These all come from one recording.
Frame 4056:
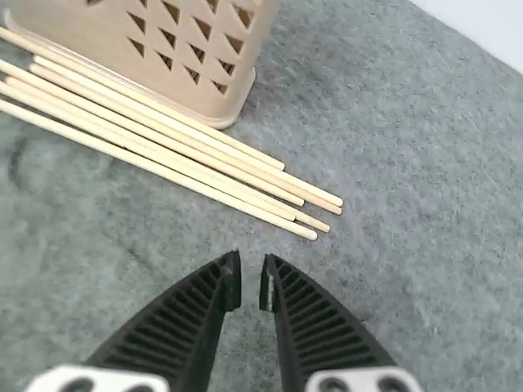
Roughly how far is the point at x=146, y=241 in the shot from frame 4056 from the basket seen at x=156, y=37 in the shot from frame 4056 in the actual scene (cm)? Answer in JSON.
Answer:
{"result_cm": 10.0}
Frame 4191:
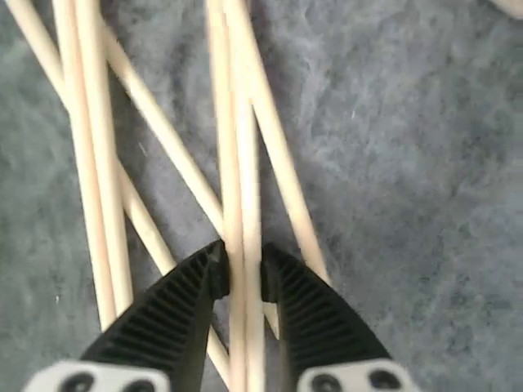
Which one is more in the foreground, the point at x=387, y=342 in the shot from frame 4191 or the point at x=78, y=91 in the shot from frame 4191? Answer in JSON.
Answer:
{"result": "point at x=78, y=91 in the shot from frame 4191"}
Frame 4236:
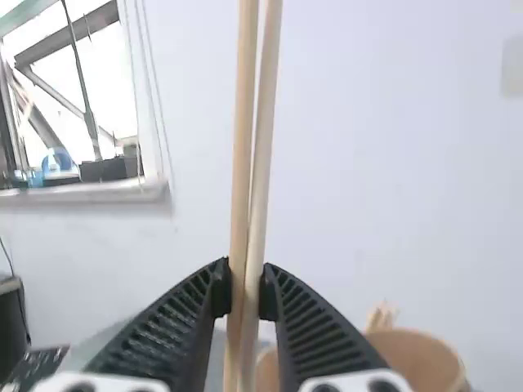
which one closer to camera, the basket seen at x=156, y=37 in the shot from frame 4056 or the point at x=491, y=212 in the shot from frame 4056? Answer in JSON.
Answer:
{"result": "basket seen at x=156, y=37 in the shot from frame 4056"}
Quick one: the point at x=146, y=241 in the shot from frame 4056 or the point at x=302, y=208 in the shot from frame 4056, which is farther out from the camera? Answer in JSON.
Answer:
{"result": "point at x=302, y=208 in the shot from frame 4056"}
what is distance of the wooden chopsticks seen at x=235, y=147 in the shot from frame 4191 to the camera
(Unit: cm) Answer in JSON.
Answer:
{"result_cm": 11.0}
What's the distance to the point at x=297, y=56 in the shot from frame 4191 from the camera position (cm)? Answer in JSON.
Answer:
{"result_cm": 10.7}
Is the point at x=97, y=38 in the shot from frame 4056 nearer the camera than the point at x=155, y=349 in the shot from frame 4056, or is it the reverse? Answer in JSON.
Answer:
{"result": "point at x=155, y=349 in the shot from frame 4056"}
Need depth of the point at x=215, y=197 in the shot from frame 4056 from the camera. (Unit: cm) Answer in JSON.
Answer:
{"result_cm": 20.3}
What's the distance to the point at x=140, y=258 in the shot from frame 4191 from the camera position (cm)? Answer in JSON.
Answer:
{"result_cm": 12.0}
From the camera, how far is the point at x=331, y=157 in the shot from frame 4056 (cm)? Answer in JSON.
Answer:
{"result_cm": 24.5}
